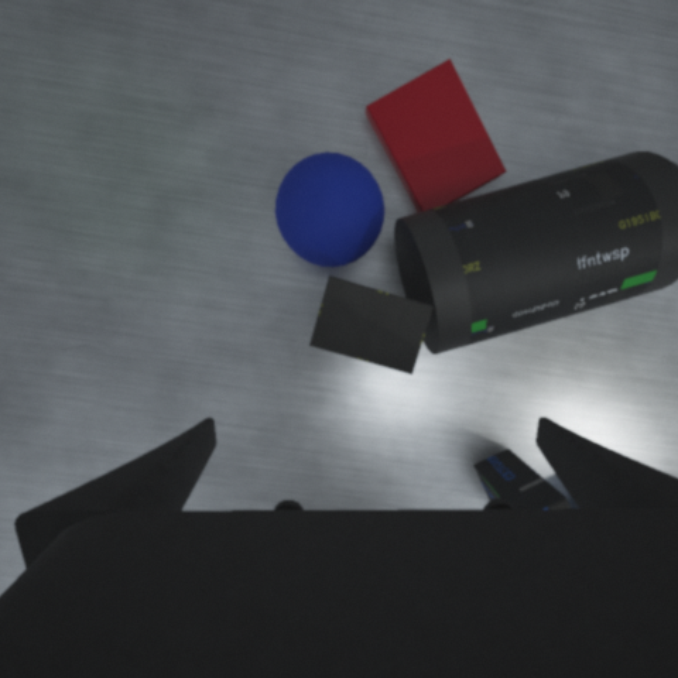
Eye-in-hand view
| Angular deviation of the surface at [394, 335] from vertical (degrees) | 90 |
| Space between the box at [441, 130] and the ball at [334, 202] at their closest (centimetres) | 2 |
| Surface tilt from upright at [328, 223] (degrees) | 67 |
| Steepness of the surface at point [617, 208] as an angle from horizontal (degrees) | 15 |
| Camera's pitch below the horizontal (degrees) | 85 |
